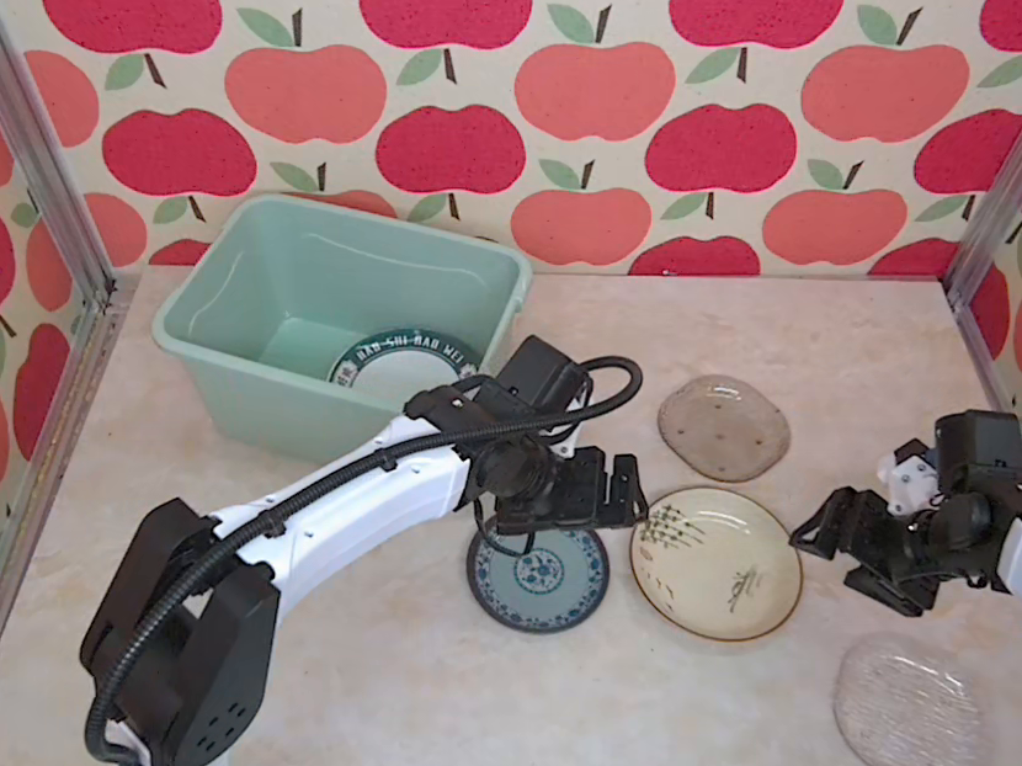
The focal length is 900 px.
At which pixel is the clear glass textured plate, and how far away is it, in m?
(914, 712), 0.869 m
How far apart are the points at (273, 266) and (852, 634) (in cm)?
75.5
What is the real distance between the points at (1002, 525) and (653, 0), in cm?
64.8
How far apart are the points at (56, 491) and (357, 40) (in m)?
0.62
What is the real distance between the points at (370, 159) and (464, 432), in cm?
60.2
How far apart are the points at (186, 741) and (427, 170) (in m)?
0.80
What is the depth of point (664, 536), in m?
0.98
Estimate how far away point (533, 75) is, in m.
1.05
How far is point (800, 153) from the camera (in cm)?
113.2
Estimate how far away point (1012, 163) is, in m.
1.10
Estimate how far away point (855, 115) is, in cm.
108.6
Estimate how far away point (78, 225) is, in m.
1.18
